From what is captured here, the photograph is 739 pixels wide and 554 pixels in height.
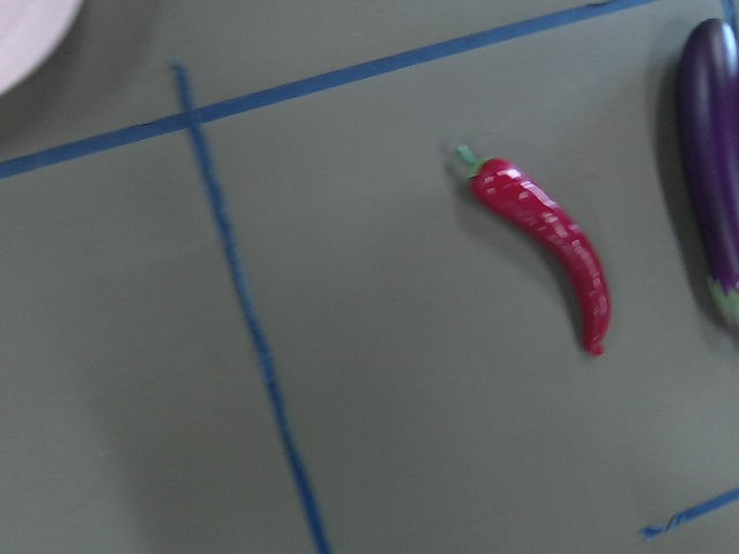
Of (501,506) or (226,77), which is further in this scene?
(501,506)

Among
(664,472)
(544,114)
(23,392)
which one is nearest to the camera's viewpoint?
(23,392)

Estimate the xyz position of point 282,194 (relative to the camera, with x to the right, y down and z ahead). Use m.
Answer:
(-0.060, -0.059, 0.369)

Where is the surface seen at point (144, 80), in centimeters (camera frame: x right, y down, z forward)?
(-14.6, -13.0, 34.8)

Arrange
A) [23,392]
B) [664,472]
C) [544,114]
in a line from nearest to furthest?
[23,392], [544,114], [664,472]

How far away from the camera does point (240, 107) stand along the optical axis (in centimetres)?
36.0

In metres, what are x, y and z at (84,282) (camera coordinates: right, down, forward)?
(-0.188, 0.001, 0.354)

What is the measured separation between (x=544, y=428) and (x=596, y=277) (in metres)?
0.124

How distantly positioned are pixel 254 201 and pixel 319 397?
146mm

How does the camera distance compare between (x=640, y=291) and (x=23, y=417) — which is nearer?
(x=23, y=417)

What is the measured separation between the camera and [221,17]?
35.2 centimetres

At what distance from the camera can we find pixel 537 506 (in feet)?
1.389

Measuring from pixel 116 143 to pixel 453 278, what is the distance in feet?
0.809

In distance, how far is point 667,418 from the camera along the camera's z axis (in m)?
0.436

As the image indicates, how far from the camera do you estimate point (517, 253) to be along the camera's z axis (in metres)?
0.401

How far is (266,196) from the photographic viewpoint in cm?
36.8

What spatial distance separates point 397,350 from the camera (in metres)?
0.393

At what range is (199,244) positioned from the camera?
0.364 meters

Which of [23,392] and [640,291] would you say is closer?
[23,392]

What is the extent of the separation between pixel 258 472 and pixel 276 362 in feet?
0.265

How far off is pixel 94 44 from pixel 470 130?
0.254 metres

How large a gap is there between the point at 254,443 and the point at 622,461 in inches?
11.49

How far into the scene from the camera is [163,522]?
37.7cm
